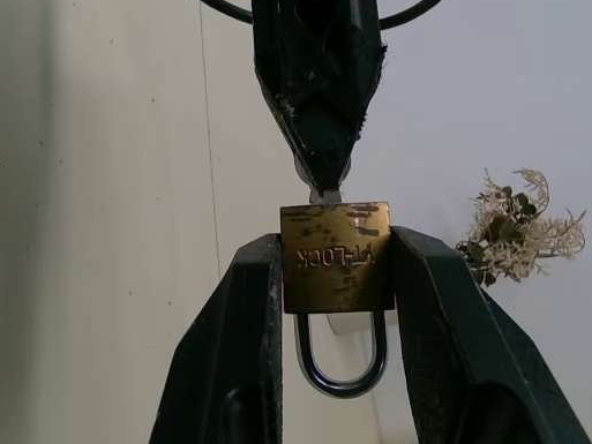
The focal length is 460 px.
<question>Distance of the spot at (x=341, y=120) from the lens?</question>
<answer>Around 10.0 centimetres.</answer>
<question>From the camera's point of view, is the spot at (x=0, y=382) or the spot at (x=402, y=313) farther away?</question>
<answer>I think the spot at (x=0, y=382).</answer>
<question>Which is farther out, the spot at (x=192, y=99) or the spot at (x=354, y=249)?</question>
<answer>The spot at (x=192, y=99) lies farther out.</answer>
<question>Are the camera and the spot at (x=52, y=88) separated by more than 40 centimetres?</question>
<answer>No</answer>
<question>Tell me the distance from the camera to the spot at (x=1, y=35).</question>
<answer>The depth is 19.2 centimetres.</answer>
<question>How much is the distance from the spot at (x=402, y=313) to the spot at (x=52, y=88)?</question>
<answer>It's about 20.6 centimetres.</answer>
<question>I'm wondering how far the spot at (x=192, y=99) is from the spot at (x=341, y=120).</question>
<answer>Approximately 27.2 centimetres.</answer>
